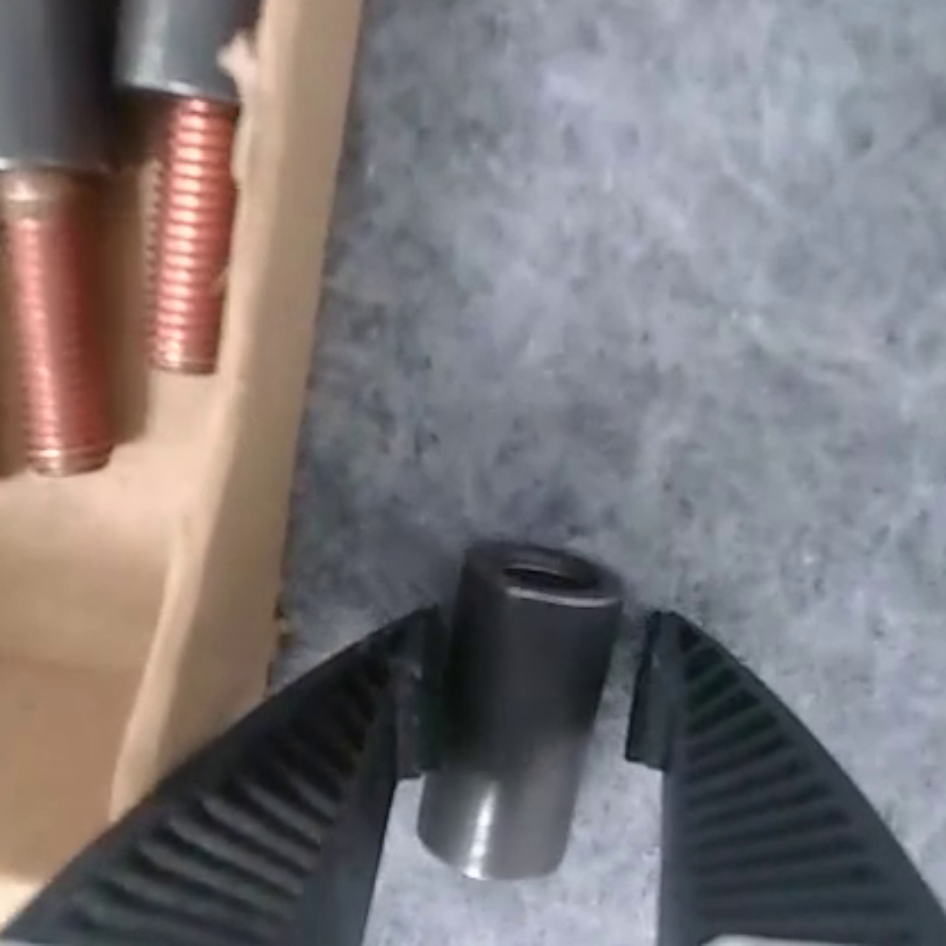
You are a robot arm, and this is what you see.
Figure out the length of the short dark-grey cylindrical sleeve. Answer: 1.5 inches.
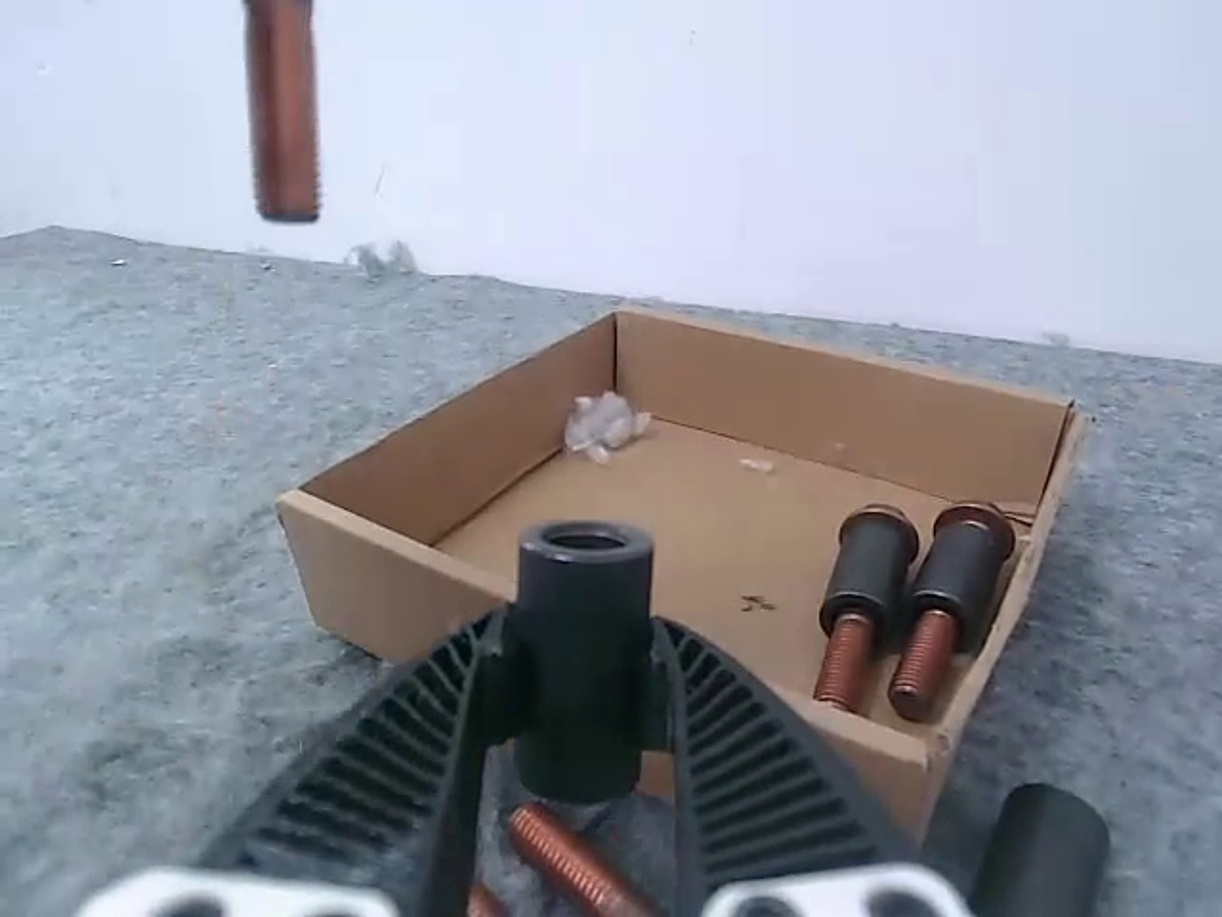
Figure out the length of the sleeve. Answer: 1.6 inches.
